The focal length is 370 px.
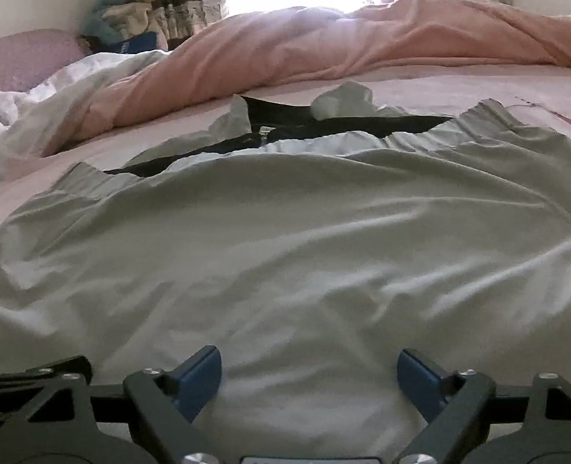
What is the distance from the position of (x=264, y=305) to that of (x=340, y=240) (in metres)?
0.06

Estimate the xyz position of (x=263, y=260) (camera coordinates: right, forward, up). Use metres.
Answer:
(-0.012, 0.200, -0.015)

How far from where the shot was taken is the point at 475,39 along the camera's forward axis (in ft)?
2.14

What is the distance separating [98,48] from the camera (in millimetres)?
1950

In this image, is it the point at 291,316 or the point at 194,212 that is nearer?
the point at 291,316

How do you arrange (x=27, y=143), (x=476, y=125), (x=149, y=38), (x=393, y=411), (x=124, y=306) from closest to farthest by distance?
(x=393, y=411) → (x=124, y=306) → (x=476, y=125) → (x=27, y=143) → (x=149, y=38)

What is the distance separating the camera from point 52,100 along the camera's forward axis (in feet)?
2.40

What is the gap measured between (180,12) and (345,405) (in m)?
2.60

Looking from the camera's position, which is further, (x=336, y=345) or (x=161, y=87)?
(x=161, y=87)

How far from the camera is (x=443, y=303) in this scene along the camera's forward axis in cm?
15.7

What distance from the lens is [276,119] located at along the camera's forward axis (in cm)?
37.0

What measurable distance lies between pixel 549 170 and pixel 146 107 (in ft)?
2.42

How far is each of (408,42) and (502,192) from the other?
612 millimetres

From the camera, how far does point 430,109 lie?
0.40m

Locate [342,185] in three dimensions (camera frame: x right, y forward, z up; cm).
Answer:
(3.7, 24.3, 3.1)

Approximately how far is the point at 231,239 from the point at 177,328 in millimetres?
69

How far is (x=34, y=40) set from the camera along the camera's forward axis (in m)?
1.44

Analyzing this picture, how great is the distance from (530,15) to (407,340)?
91.1 centimetres

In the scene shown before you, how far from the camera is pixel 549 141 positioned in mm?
232

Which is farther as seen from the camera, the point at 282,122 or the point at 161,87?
the point at 161,87

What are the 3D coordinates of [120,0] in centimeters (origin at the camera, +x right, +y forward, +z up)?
(-116.1, 204.5, 164.5)

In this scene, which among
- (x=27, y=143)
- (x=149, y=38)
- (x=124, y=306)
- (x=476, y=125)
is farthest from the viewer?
(x=149, y=38)

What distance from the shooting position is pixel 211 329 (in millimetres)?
171
